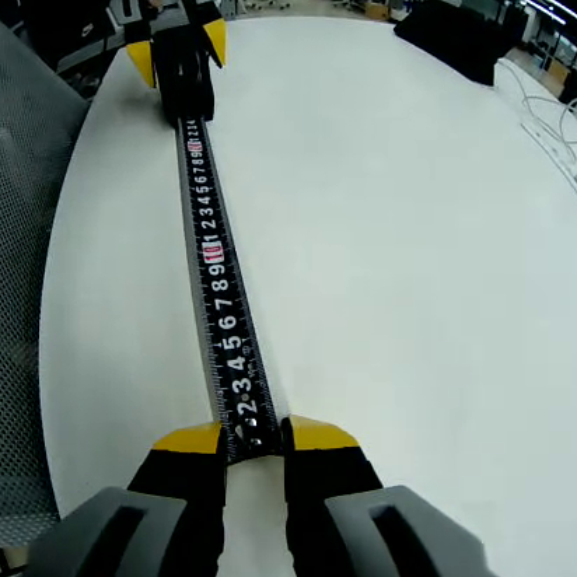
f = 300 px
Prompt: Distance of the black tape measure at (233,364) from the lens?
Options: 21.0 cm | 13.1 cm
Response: 13.1 cm

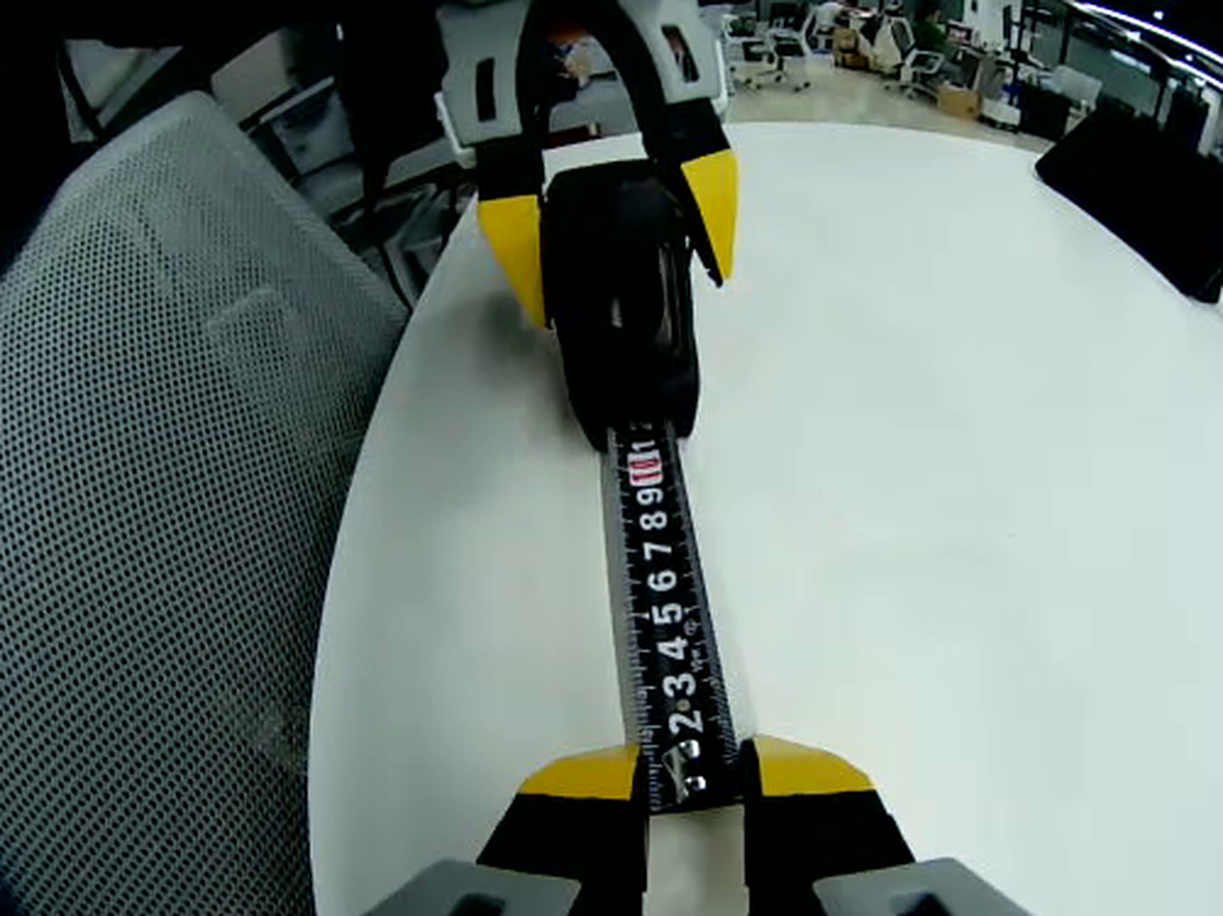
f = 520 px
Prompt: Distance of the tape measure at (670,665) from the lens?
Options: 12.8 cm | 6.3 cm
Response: 12.8 cm

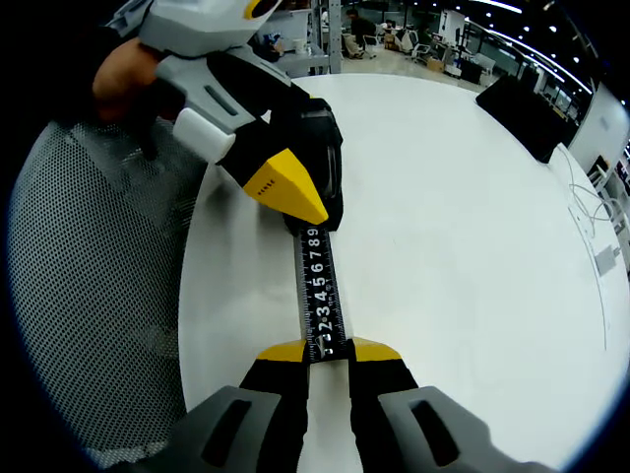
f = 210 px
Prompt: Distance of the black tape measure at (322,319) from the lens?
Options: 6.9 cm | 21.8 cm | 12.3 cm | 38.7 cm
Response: 12.3 cm

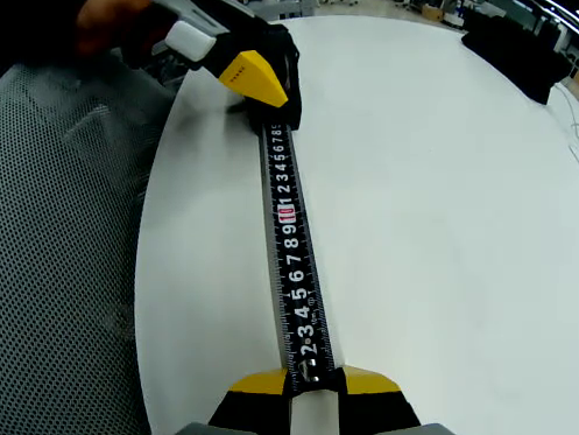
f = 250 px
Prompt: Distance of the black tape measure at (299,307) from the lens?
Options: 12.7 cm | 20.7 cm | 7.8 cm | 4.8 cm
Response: 12.7 cm

